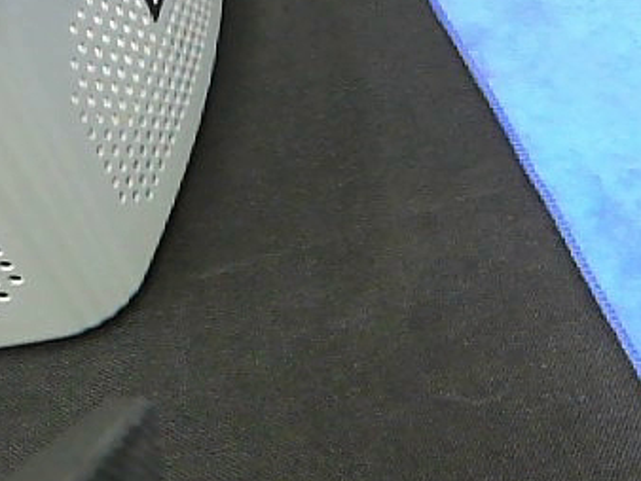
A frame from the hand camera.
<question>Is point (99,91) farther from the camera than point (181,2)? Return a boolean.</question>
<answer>false</answer>
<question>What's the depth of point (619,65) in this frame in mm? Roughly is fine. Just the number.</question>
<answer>526</answer>
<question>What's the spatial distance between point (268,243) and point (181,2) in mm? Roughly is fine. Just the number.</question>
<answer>137</answer>
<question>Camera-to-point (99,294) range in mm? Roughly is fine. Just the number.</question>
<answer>446</answer>
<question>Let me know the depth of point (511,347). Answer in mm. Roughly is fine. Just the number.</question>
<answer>420</answer>
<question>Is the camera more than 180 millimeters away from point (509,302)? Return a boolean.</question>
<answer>true</answer>
